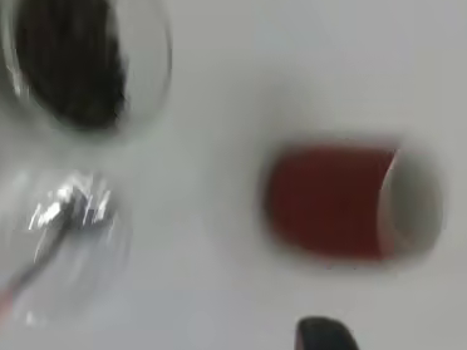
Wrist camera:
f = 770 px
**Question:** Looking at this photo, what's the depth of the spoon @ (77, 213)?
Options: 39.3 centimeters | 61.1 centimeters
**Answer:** 39.3 centimeters

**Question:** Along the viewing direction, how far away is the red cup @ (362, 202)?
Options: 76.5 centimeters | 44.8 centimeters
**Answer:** 44.8 centimeters

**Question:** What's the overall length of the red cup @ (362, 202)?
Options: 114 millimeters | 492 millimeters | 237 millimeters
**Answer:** 114 millimeters

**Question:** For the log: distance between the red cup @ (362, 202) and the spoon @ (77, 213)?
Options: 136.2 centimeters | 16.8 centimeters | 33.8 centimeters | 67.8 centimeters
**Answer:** 16.8 centimeters

